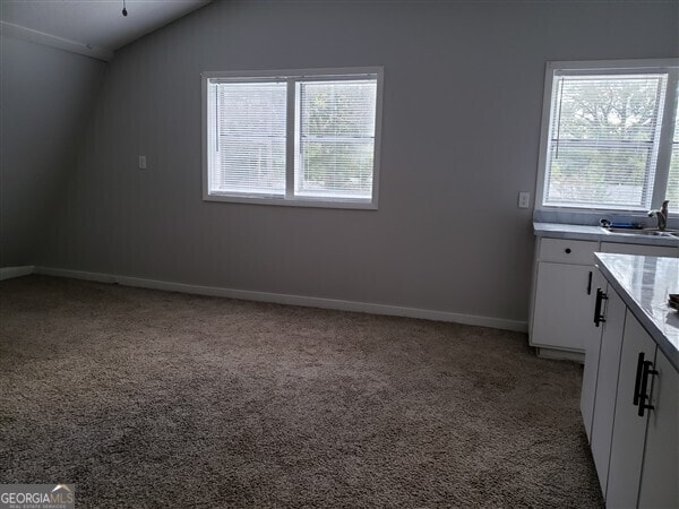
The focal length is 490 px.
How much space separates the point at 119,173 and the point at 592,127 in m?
4.20

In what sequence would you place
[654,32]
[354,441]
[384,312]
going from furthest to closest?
[384,312] → [654,32] → [354,441]

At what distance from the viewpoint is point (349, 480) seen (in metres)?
2.01

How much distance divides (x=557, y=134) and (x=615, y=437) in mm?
2553

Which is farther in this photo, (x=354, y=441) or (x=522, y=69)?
(x=522, y=69)

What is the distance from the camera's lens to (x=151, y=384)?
284 centimetres

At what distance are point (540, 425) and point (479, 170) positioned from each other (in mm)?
2033

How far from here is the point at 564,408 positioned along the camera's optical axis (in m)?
2.66

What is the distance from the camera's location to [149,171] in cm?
473

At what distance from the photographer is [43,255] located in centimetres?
530

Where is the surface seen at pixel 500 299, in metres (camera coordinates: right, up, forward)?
(1.28, -0.36, 3.92)

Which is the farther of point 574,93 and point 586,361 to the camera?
point 574,93

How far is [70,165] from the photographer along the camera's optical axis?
4922 mm

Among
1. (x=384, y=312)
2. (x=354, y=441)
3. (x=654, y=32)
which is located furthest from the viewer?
(x=384, y=312)

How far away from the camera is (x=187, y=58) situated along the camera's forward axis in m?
4.44

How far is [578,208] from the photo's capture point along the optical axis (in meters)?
3.64

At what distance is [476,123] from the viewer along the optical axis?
378 cm

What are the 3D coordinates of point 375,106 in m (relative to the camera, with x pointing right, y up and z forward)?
(0.29, 1.20, 4.02)

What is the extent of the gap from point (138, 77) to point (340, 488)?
417 cm

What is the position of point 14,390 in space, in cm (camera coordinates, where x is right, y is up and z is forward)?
(-178, -75, 270)

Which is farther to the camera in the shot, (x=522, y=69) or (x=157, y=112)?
(x=157, y=112)

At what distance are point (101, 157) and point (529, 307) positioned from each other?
4.21 m

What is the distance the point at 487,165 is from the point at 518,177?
0.25 m
